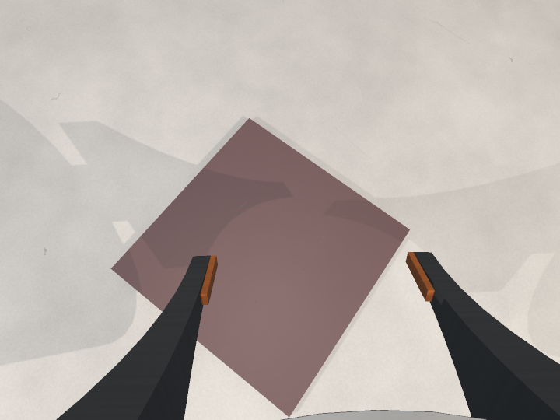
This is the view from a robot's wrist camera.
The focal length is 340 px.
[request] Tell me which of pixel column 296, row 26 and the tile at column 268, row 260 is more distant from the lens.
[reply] pixel column 296, row 26
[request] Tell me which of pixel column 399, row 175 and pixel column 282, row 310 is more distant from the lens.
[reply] pixel column 399, row 175
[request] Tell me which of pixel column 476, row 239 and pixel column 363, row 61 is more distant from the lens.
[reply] pixel column 363, row 61
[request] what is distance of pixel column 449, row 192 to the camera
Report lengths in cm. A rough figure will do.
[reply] 17 cm
